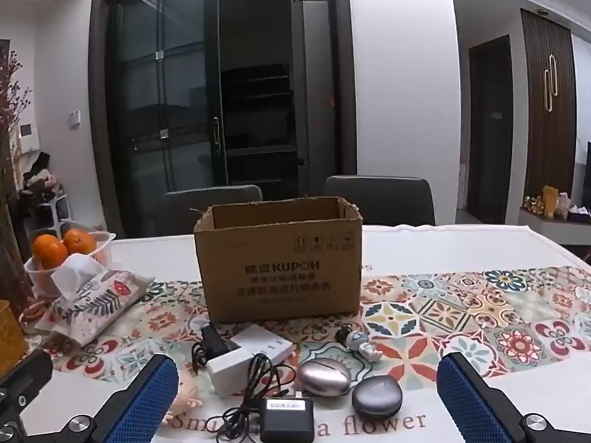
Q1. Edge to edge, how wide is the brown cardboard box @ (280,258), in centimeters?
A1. 22.5cm.

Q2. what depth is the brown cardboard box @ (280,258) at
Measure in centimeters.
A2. 42.1cm.

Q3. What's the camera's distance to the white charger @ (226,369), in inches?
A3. 12.6in.

